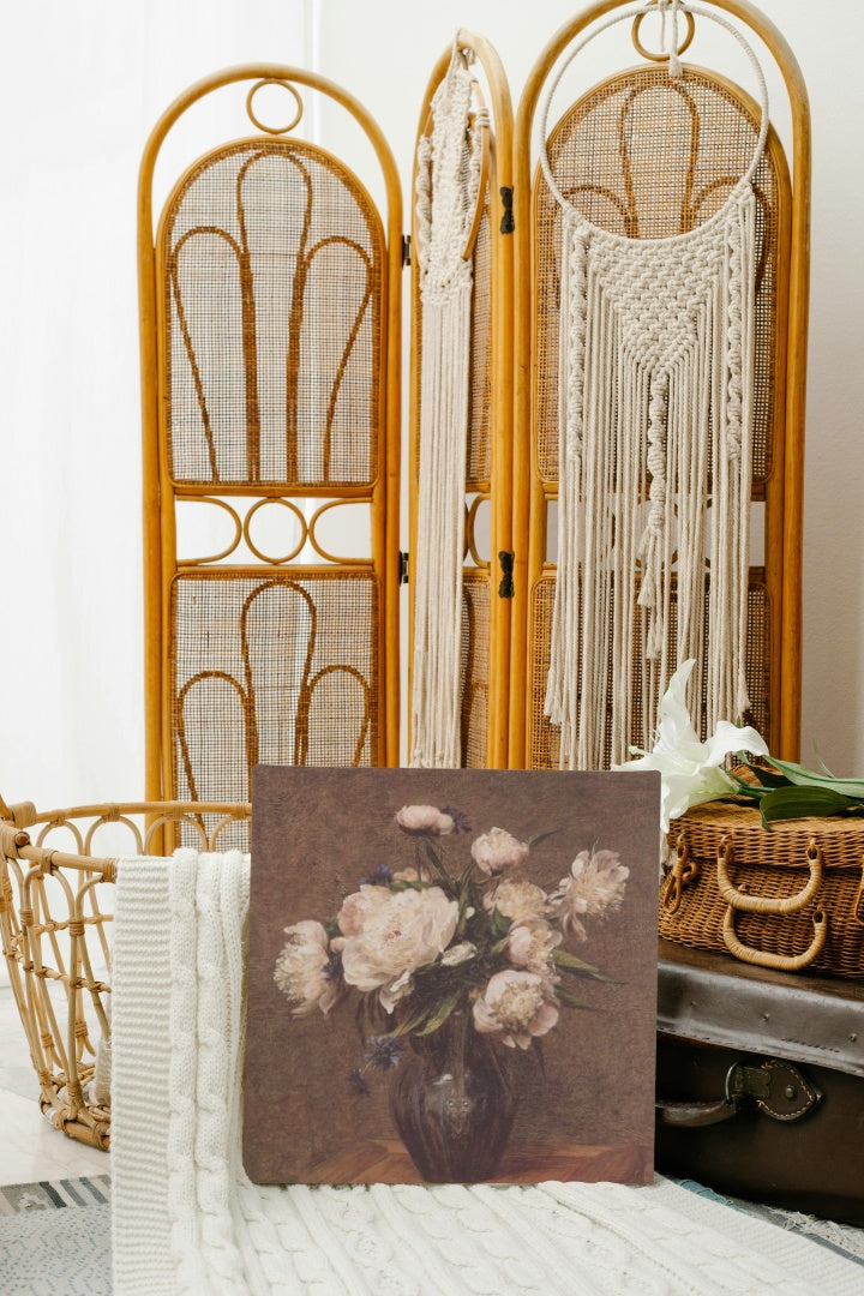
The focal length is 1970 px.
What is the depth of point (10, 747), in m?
3.275
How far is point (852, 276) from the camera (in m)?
2.763
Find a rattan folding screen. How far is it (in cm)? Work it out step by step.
Location: (268, 449)
Edges: (247, 796), (274, 65)
Size in the image = sqrt((274 - 247)^2 + (796 - 65)^2) = 731 px
Real size ≈ 104.0 cm
Depth = focal length * real size / size in the image = 1970 * 104.0 / 731 = 280.3 cm
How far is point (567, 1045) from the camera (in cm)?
182.9
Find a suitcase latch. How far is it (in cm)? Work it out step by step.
Location: (772, 1089)
Edges: (726, 1078), (820, 1101)
Size in the image = sqrt((820 - 726)^2 + (1101 - 1078)^2) = 97 px
Real size ≈ 9.2 cm
Depth = focal length * real size / size in the image = 1970 * 9.2 / 97 = 186.8 cm
